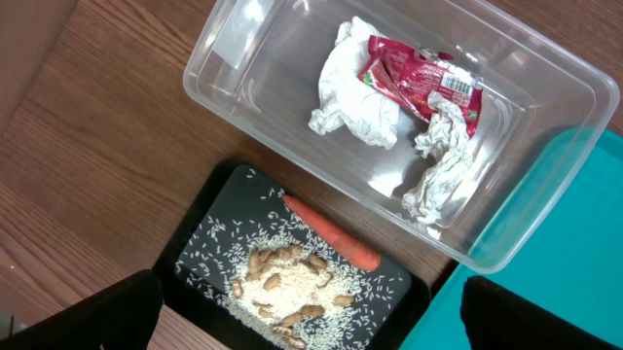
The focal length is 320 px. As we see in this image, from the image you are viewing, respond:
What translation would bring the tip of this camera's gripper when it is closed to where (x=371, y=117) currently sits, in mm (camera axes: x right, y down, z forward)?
(61, -95, 230)

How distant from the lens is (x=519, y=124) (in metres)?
0.349

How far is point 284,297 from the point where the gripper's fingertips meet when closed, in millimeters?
303

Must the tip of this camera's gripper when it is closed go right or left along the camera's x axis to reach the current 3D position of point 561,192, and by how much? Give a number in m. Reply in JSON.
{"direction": "right", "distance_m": 0.199}

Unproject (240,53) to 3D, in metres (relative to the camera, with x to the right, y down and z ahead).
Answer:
(-0.074, -0.127, 0.326)

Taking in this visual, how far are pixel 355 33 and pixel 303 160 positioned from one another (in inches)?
5.70

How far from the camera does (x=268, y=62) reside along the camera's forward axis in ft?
1.177

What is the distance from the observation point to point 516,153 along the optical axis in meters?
0.352

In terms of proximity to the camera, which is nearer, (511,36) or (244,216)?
(511,36)

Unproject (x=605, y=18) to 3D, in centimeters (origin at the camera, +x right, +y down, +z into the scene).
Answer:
(31.5, -16.9, 33.7)

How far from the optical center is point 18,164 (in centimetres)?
39.2

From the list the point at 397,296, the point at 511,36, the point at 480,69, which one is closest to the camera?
the point at 511,36

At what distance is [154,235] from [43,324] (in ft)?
1.168

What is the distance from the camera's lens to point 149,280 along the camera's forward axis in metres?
0.090

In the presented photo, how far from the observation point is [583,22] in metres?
0.339

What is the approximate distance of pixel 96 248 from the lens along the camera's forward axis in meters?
0.391

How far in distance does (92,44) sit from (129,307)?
1.360 feet

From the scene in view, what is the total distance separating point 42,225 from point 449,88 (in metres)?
0.508

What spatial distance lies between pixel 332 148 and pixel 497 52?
0.614 ft

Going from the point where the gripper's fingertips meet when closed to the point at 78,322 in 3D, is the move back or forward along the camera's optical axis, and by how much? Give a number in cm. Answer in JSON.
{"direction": "back", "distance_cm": 3.2}

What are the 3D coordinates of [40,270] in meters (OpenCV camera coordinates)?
(-0.346, 0.120, 0.398)

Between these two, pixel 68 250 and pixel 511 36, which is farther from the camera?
pixel 68 250

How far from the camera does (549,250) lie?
0.356m

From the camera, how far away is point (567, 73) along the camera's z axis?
9.93 inches

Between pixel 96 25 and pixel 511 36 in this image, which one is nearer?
pixel 511 36

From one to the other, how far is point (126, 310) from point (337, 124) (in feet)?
0.919

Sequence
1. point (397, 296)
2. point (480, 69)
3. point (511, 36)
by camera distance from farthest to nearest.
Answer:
point (397, 296) > point (480, 69) > point (511, 36)
